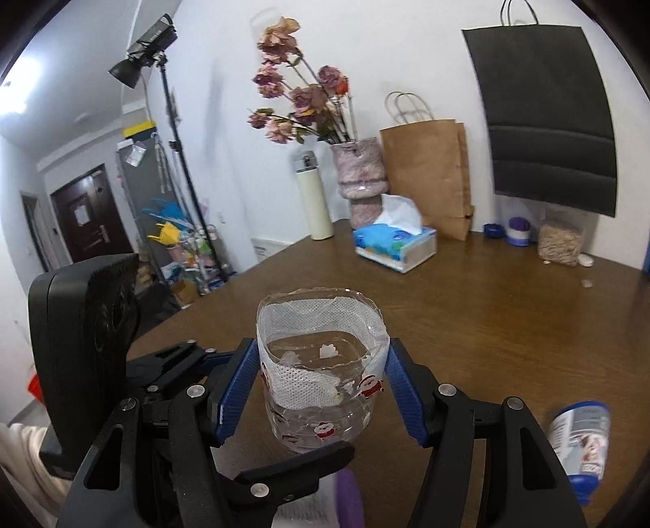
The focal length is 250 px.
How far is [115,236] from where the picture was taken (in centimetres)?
300.2

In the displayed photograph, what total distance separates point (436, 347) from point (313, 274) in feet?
0.967

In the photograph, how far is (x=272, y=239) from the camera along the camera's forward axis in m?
1.247

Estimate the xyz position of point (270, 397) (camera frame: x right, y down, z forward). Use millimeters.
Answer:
(-23, 54, 101)

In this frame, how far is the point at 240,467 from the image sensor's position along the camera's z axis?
0.595ft

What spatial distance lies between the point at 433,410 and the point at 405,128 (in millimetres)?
578

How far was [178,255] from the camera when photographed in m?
2.154

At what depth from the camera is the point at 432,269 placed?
0.415 m

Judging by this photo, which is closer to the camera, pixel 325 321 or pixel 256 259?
pixel 325 321

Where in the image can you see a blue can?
(581, 438)

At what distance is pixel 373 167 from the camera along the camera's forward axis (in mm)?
554

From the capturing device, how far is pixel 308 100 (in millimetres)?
437

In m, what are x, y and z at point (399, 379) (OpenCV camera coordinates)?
(0.032, 0.042, 0.091)

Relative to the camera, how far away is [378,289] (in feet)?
1.327

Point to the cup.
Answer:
(320,365)

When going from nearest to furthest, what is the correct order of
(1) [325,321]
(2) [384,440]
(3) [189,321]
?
(1) [325,321] < (2) [384,440] < (3) [189,321]

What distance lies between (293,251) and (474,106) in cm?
56.8

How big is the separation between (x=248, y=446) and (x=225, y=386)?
18.8cm

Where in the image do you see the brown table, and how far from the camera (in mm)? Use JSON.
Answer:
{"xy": [507, 325], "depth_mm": 254}

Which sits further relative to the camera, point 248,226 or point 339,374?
point 248,226
